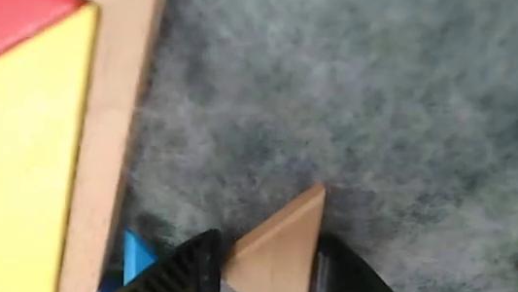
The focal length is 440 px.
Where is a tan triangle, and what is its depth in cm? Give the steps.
Location: (267, 269)
Edges: (232, 252), (311, 265)
Apparent size = √((311 - 232)² + (265 - 252)²) = 80 px
True size ≈ 2.1 cm
Distance = focal length · true size / apparent size = 440 · 2.1 / 80 = 11.6 cm
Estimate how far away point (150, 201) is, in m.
0.117
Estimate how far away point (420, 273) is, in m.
0.123
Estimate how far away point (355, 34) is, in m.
0.093
